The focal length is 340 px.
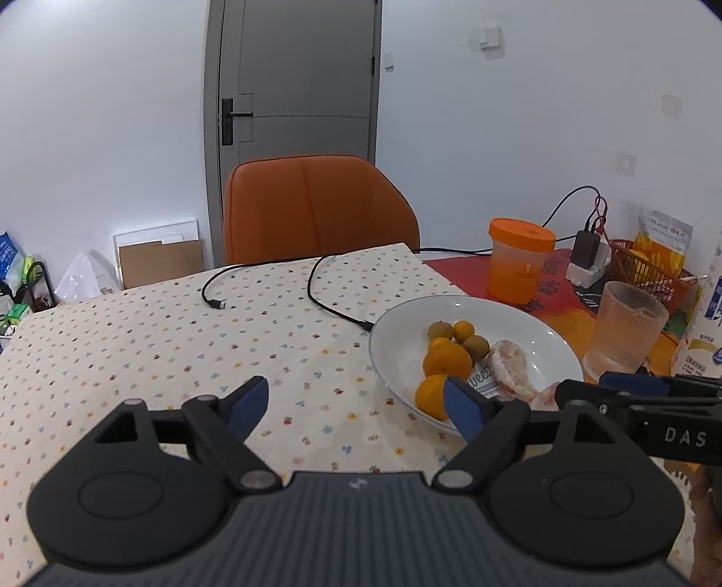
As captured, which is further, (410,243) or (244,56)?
(244,56)

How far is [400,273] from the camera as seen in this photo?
524mm

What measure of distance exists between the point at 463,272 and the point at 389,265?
0.413ft

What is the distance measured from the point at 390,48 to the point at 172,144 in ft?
3.86

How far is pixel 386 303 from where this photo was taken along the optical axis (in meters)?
0.43

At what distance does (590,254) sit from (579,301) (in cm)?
11.1

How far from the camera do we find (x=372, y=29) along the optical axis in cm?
136.4

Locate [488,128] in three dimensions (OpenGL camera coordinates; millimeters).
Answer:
(438, 580, -965)

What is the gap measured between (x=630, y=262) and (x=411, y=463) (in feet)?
2.01

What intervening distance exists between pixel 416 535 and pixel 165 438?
3.06 inches

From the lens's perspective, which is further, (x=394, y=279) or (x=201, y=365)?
(x=394, y=279)

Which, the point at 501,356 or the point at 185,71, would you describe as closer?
the point at 501,356

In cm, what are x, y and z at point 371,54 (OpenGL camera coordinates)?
(7.3, 131.1, -143.7)

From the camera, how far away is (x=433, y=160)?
128.2 centimetres

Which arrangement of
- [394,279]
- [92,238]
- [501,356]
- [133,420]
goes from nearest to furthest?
1. [133,420]
2. [501,356]
3. [394,279]
4. [92,238]

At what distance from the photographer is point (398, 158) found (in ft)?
4.99

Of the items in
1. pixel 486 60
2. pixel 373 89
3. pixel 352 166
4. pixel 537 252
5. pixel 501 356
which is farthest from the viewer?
pixel 373 89

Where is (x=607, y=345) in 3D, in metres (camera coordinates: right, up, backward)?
(0.266, -0.047, -0.284)

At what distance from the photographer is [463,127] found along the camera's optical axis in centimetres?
107.3

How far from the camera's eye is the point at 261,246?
0.57 m

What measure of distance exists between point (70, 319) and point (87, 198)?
1349mm

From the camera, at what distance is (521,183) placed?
899 mm

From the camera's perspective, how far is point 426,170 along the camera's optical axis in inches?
52.81
